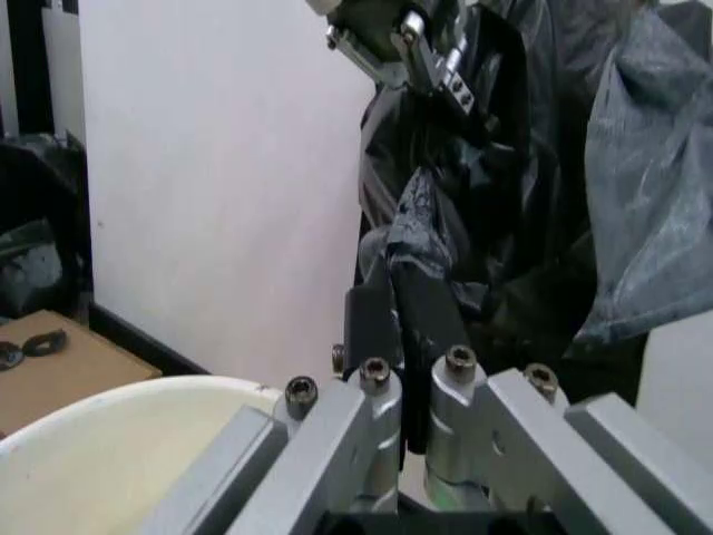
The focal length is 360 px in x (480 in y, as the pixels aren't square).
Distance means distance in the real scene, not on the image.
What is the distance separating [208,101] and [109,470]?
42.0 cm

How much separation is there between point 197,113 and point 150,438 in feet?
1.363

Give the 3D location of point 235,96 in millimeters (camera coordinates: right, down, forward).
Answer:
(-168, -189, 517)

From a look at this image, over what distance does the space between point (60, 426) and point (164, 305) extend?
1.470 feet

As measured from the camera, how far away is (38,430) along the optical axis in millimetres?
216

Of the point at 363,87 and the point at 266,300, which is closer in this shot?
the point at 363,87

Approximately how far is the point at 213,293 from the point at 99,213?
299mm

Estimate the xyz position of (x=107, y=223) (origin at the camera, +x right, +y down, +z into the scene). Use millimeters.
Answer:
(-466, -70, 681)

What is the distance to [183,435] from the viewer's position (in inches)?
10.05

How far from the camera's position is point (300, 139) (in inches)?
19.04

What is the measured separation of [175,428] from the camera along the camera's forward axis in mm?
254

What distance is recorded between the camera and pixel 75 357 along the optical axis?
2.022ft

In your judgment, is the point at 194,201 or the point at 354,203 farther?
the point at 194,201

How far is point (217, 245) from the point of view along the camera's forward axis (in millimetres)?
570

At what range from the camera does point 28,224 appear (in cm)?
73.6

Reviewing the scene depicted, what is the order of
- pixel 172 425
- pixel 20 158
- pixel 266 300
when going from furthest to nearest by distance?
pixel 20 158 > pixel 266 300 > pixel 172 425

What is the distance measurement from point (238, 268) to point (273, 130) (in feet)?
0.546

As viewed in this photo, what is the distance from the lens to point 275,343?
0.547m

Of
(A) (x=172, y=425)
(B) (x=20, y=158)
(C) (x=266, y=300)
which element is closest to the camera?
(A) (x=172, y=425)

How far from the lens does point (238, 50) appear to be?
505mm

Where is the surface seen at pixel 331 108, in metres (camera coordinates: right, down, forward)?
(-0.027, -0.156, 0.459)

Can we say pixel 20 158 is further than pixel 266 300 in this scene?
Yes

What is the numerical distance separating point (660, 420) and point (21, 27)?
1439mm
